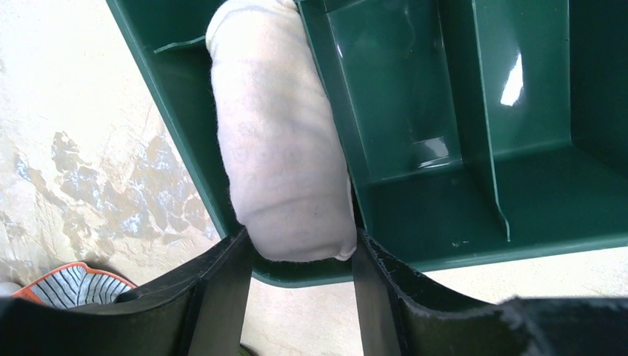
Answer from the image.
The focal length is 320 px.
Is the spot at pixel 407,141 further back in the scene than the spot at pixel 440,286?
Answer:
Yes
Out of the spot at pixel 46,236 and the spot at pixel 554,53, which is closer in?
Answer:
The spot at pixel 554,53
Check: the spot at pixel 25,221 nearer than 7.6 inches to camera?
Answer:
No
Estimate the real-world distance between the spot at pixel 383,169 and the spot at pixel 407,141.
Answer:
Approx. 1.0 inches
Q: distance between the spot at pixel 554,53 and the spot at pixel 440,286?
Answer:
Approx. 6.3 inches
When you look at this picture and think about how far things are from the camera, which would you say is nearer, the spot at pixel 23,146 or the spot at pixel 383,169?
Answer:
The spot at pixel 383,169
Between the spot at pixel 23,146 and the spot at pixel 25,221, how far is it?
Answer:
Approx. 3.2 inches
